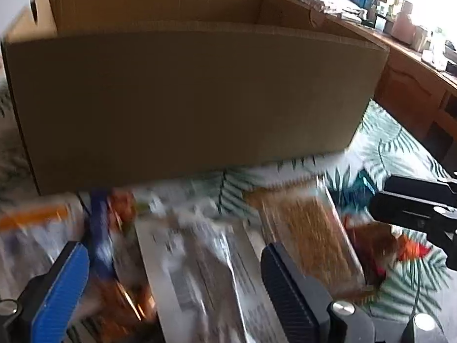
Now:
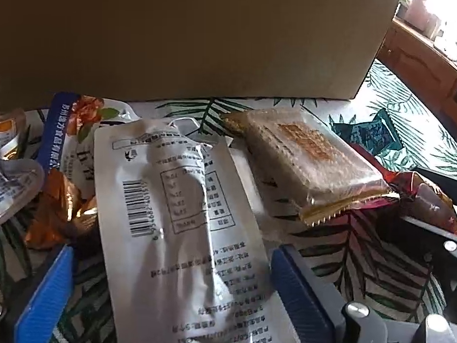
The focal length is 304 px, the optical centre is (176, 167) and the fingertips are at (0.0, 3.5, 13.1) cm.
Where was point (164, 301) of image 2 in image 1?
out of view
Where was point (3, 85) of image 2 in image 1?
[43, 178]
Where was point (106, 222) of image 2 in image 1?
[161, 303]
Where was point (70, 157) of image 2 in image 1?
[120, 252]
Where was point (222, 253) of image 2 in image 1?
[248, 315]
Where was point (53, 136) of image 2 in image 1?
[101, 232]
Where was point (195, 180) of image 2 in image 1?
[224, 264]
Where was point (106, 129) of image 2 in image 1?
[144, 224]
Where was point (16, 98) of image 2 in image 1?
[55, 187]
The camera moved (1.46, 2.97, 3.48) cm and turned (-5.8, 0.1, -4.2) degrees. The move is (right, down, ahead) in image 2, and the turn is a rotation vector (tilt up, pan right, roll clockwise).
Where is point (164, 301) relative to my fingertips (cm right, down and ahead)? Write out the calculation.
In image 1: out of view, so can't triangulate
Estimated depth ~ 9.7 cm
Right of the camera ~ -0.4 cm
Down from the camera ~ 4.6 cm
From the fingertips = (right, down, depth) - fingertips = (-0.4, 4.6, 9.7) - (0.0, 3.5, 13.1) = (-0.4, 1.1, -3.4) cm
Would closing now pinch that exact spot? maybe
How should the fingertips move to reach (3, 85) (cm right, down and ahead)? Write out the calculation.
In image 1: (43, 178)
Lens distortion: too large to triangulate
Estimated depth ~ 15.8 cm
Right of the camera ~ -10.5 cm
Down from the camera ~ -5.0 cm
From the fingertips = (right, down, depth) - fingertips = (-10.5, -5.0, 15.8) - (0.0, 3.5, 13.1) = (-10.5, -8.5, 2.7) cm
Would closing now pinch that exact spot? no
